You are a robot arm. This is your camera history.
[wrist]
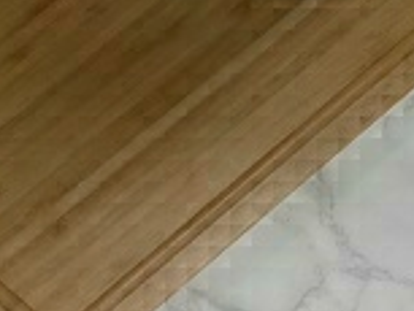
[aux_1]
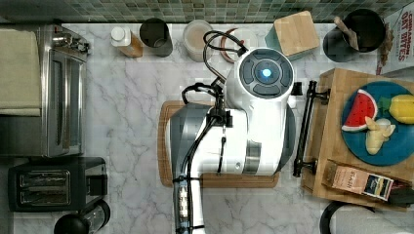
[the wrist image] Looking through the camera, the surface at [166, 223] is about 449 millimetres away.
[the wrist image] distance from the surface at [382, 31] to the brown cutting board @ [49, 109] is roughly 188 millimetres
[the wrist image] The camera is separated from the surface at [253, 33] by 456 millimetres.
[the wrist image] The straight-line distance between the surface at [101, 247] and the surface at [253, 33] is 142 millimetres.
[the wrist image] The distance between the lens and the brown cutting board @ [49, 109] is 452 millimetres.
